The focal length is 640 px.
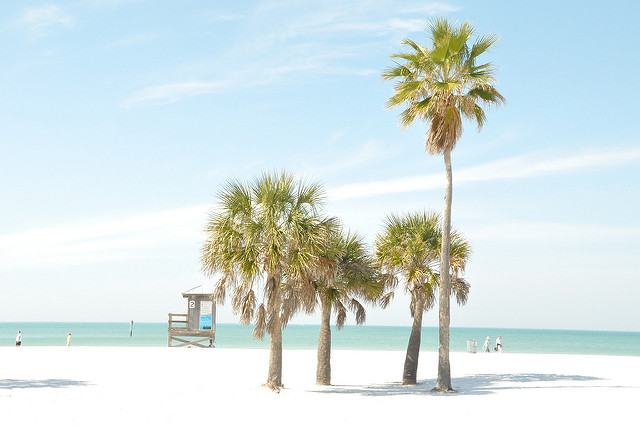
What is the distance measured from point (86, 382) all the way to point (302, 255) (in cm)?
816

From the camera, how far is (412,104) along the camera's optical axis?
65.5ft

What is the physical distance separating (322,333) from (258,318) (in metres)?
2.88

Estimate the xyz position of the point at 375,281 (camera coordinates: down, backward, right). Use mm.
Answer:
(2272, -21062, 1828)

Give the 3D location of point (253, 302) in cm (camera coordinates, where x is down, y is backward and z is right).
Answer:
(257, -1828, -190)

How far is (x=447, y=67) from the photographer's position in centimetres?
1941

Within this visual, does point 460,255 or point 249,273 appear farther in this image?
point 460,255

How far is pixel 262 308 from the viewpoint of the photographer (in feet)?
60.4

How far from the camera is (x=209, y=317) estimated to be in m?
35.2

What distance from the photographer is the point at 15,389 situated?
17.4 m

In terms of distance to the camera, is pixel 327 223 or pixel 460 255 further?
pixel 460 255

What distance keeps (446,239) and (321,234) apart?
3999 millimetres

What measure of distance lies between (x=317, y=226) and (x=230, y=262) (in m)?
2.63

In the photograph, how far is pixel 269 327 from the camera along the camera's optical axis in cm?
1852

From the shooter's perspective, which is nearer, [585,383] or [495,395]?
[495,395]

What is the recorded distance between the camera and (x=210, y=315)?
35.2 m

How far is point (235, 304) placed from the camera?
18.2 metres

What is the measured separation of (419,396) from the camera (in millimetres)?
17406

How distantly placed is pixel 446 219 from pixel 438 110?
3301 mm

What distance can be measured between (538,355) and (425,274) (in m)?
18.3

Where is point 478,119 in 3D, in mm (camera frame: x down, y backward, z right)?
(-2960, -20359, 5045)
